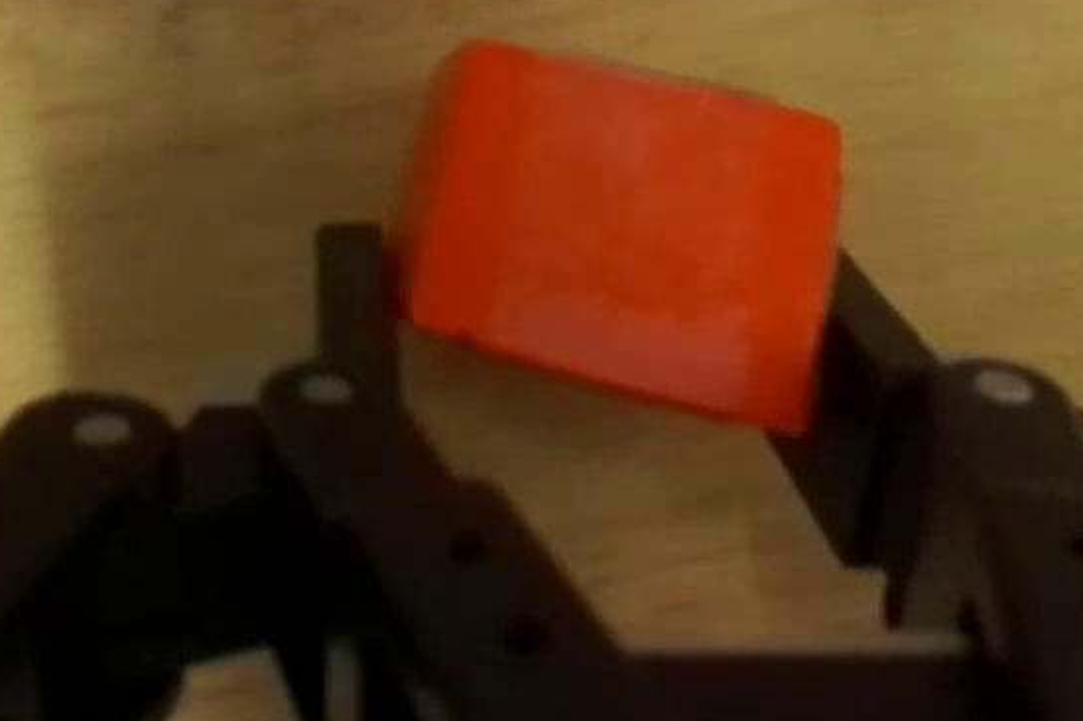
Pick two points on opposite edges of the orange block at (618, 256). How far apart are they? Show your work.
Physical size ≈ 3.1 cm
Edges: (589, 380), (661, 75)
Apparent size = √((661 − 589)² + (380 − 75)²) = 313 px
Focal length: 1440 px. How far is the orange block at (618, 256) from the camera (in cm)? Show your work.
Depth = focal length × physical size / apparent size = 1440 × 3.1 / 313 = 14.3 cm
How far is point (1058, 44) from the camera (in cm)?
17.2
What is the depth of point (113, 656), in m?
0.116
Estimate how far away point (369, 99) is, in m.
0.174
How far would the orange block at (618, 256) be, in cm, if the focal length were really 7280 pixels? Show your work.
Depth = focal length × physical size / apparent size = 7280 × 3.1 / 313 = 72.1 cm
